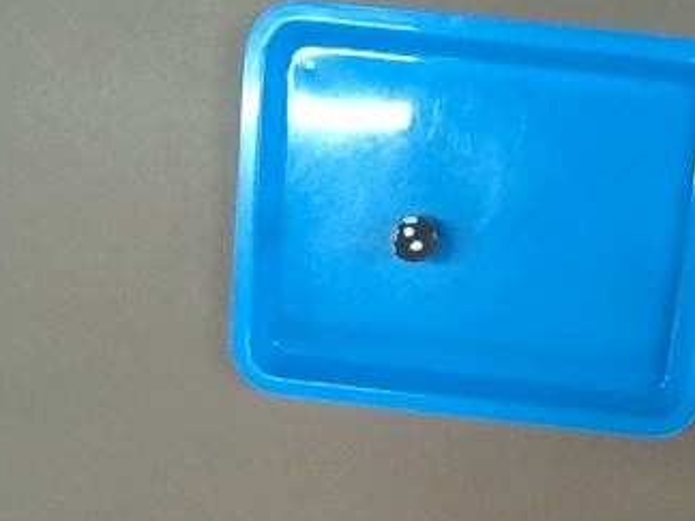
Pixel (610, 262) lies at roughly 0.570 metres from the camera.
From the viewpoint of this photo, the blue tray @ (479, 404) is 0.566 metres away.
The distance separating pixel (693, 339) and the blue tray @ (479, 404) is roughly 0.154 metres.
Pixel (563, 326) appears at a camera distance of 0.579 metres.
Pixel (610, 262) and pixel (191, 256) sit about 0.298 metres from each other.
The range from the camera to pixel (693, 339) is 0.540 metres.
In this image, the depth of pixel (56, 54) is roughly 0.622 metres.
